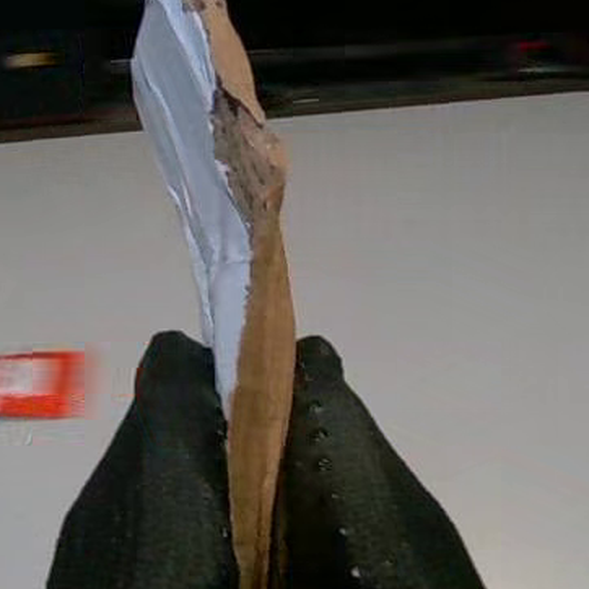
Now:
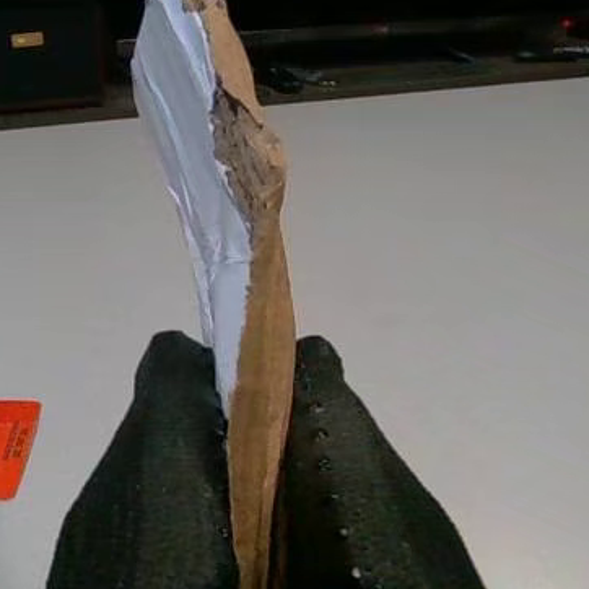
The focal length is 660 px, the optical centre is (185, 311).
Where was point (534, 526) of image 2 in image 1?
[492, 429]
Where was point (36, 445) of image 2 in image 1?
[95, 381]
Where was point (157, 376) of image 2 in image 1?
on the gripper
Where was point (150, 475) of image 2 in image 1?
on the gripper
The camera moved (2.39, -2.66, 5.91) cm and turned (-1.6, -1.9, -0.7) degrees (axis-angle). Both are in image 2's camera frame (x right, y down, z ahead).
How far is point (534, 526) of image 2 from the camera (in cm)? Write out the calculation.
Same point in image 1: (492, 429)
Lens distortion: small
Without the rotation = (492, 429) rotated by (1.6, 1.9, 0.7) degrees = (516, 416)
Disparity in y = 416 - 526 = -110 px
Pixels from centre = 416 - 311 = 105 px
Depth = (focal length * move down - pixels from centre * move ahead) / disparity = (660 * (-2.66) - 105 * 5.91) / (-110) = (-1755.6 - 620.55) / (-110) = -2376.15 / (-110) = 21.6 cm
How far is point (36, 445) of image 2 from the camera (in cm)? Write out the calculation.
Same point in image 1: (95, 381)
Lens distortion: small
Without the rotation = (95, 381) rotated by (1.6, 1.9, 0.7) degrees = (117, 361)
Disparity in y = 361 - 445 = -84 px
Pixels from centre = 361 - 311 = 50 px
Depth = (focal length * move down - pixels from centre * move ahead) / disparity = (660 * (-2.66) - 50 * 5.91) / (-84) = (-1755.6 - 295.5) / (-84) = -2051.1 / (-84) = 24.4 cm
